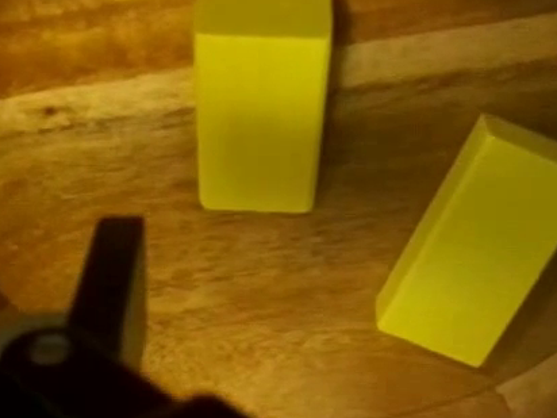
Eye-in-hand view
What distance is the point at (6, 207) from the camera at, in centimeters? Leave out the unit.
24.9
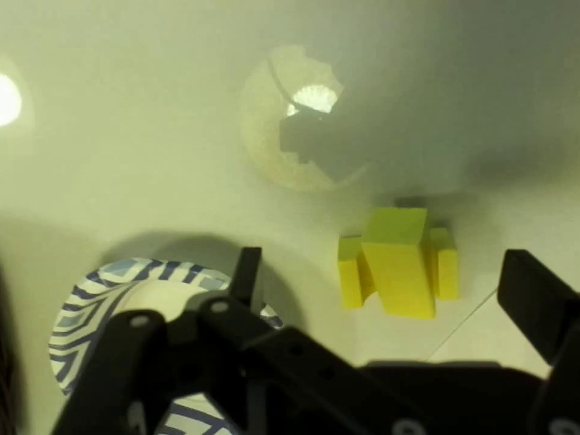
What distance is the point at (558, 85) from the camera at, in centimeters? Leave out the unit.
20.5
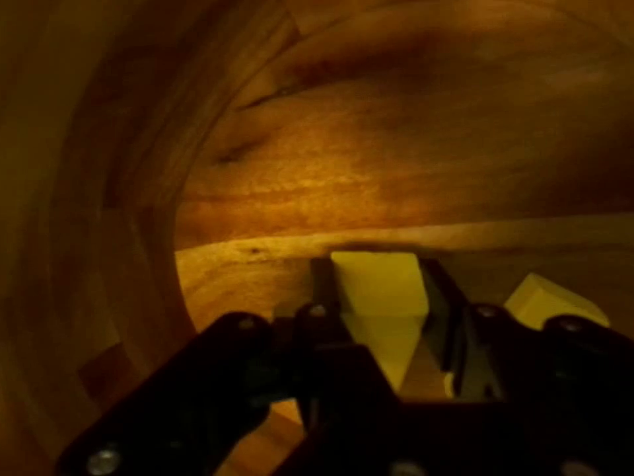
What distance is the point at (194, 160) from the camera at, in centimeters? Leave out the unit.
16.5
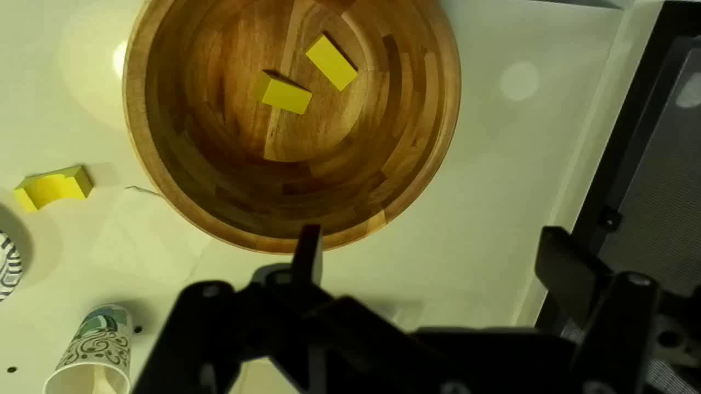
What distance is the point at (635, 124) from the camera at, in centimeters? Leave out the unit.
61.1
